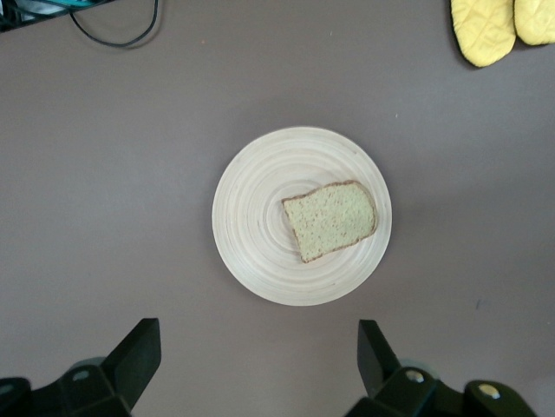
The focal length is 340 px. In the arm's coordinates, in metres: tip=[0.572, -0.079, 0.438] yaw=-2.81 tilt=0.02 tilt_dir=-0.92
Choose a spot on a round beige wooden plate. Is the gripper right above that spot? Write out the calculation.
Round beige wooden plate: at (261, 235)
Spot straight below the gripper: (276, 230)
Offset right in the picture ~ -0.027 m
Offset up in the picture ~ -0.010 m
Picture right, in the arm's axes = (cos(yaw), sin(yaw)) = (cos(-2.81), sin(-2.81)) = (-0.946, -0.326)
Picture up, in the arm's axes = (-sin(yaw), cos(yaw)) = (0.326, -0.946)
Move = offset right * picture right + offset up * picture up = -0.027 * (-0.946, -0.326) + (-0.010) * (0.326, -0.946) = (0.022, 0.018) m
Target = tip + move = (0.572, -0.079) + (0.022, 0.018) = (0.594, -0.061) m
Length of the move = sqrt(0.022**2 + 0.018**2) = 0.028 m
Lined up (within 0.02 m)? 0.028 >= 0.02, so no
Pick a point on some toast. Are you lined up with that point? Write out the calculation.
Toast: at (331, 220)
Spot straight below the gripper: (276, 230)
Offset right in the picture ~ 0.095 m
Offset up in the picture ~ 0.017 m
Picture right, in the arm's axes = (cos(yaw), sin(yaw)) = (cos(-2.81), sin(-2.81)) = (-0.946, -0.326)
Picture up, in the arm's axes = (-sin(yaw), cos(yaw)) = (0.326, -0.946)
Move = offset right * picture right + offset up * picture up = 0.095 * (-0.946, -0.326) + 0.017 * (0.326, -0.946) = (-0.084, -0.047) m
Target = tip + move = (0.572, -0.079) + (-0.084, -0.047) = (0.488, -0.126) m
Length of the move = sqrt((-0.084)**2 + (-0.047)**2) = 0.096 m
Lined up (within 0.02 m)? 0.096 >= 0.02, so no
